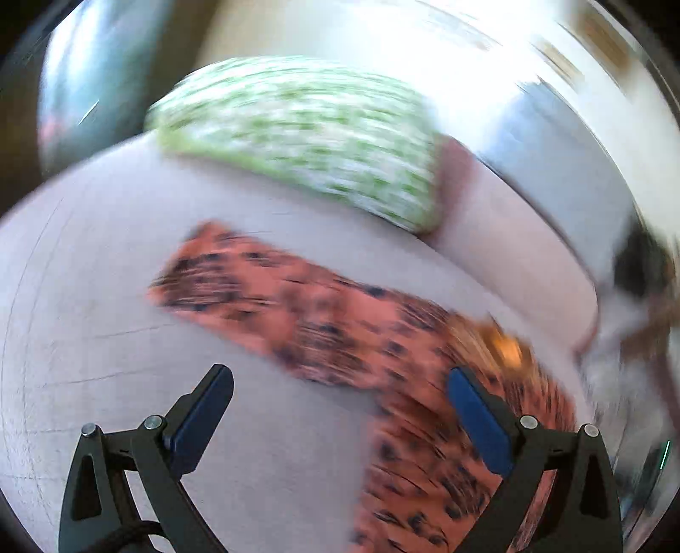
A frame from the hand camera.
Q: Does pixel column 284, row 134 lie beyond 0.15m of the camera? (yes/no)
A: yes
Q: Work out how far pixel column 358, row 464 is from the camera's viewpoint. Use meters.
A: 0.18m
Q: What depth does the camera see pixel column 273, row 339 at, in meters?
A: 0.22m
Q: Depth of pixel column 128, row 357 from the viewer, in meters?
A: 0.15m
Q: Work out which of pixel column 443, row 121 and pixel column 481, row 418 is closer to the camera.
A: pixel column 481, row 418
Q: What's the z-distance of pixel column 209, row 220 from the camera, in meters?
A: 0.28m
